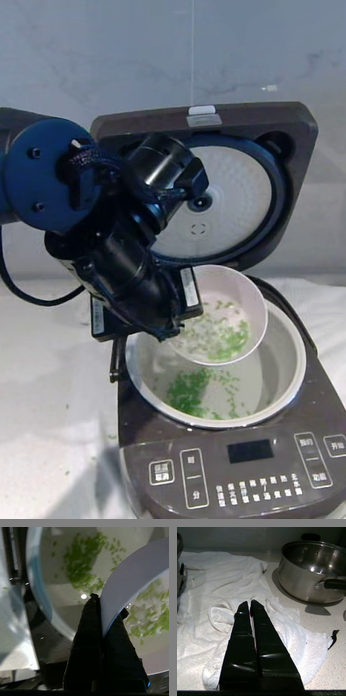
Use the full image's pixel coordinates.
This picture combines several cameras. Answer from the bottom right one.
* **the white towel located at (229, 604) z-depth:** 400 millimeters
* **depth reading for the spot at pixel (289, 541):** 651 millimeters
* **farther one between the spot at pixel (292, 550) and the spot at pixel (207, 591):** the spot at pixel (292, 550)
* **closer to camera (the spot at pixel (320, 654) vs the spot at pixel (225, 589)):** the spot at pixel (320, 654)
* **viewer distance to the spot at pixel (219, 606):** 402 millimeters
